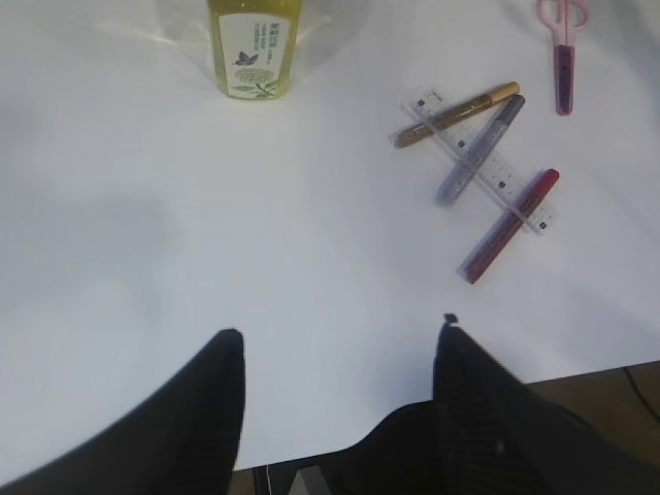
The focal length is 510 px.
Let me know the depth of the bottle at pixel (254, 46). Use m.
around 0.338 meters
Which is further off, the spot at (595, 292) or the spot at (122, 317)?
the spot at (595, 292)
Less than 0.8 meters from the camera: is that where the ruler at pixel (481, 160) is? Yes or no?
yes
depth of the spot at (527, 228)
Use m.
around 0.452 meters
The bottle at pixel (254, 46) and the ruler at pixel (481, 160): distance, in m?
around 0.220 meters
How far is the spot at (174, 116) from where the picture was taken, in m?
around 0.416 meters
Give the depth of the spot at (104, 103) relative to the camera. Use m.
around 0.408 meters
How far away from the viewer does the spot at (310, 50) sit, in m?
around 0.446 meters
